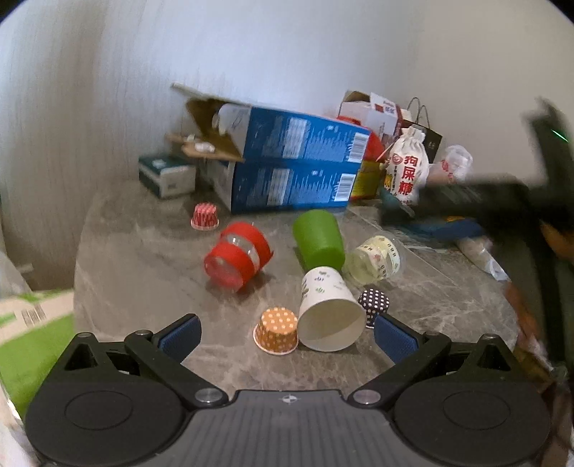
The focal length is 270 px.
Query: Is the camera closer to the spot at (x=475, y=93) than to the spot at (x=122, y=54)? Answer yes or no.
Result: no
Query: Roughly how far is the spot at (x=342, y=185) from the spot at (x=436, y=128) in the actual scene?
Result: Around 65.1 centimetres, point to point.
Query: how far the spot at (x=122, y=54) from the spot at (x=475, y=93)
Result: Close to 113.4 centimetres.
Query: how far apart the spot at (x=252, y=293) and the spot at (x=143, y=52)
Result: They're about 57.8 centimetres apart.
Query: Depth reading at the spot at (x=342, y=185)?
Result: I'd estimate 60.0 centimetres.
